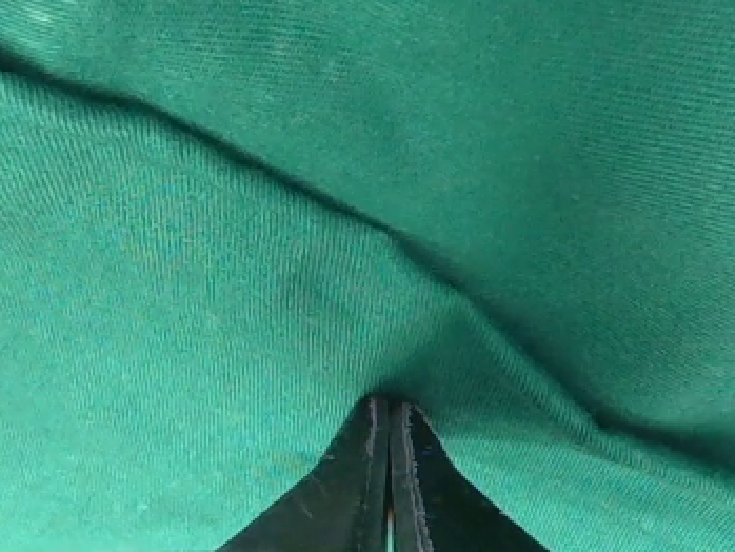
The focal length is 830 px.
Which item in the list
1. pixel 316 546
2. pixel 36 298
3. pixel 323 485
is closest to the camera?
pixel 316 546

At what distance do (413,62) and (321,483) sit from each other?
0.169 feet

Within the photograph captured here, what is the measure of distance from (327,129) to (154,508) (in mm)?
112

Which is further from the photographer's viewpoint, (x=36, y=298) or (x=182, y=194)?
(x=36, y=298)

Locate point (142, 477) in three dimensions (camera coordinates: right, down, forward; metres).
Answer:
(-0.046, 0.041, 0.169)

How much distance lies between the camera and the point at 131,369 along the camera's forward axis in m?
0.142

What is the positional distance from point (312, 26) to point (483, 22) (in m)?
0.018

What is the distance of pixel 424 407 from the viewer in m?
0.133

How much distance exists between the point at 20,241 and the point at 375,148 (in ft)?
0.182

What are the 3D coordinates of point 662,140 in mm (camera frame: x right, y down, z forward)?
(31, -14, 87)

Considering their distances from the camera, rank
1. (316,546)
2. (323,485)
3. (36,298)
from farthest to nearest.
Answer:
1. (36,298)
2. (323,485)
3. (316,546)

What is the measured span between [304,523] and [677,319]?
54 millimetres

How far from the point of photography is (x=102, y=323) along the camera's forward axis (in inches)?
5.24

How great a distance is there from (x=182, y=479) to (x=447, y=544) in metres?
0.097

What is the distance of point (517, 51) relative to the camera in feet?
0.273

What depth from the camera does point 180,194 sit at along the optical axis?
4.25 inches

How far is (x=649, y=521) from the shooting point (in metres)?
0.138

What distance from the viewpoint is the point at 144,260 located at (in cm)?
11.9

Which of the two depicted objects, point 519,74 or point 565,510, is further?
point 565,510

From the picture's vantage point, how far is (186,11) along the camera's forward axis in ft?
0.288

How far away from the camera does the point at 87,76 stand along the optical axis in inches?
3.83

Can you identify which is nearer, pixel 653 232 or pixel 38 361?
pixel 653 232

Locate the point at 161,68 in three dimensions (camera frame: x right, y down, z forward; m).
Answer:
(-0.023, -0.023, 0.094)
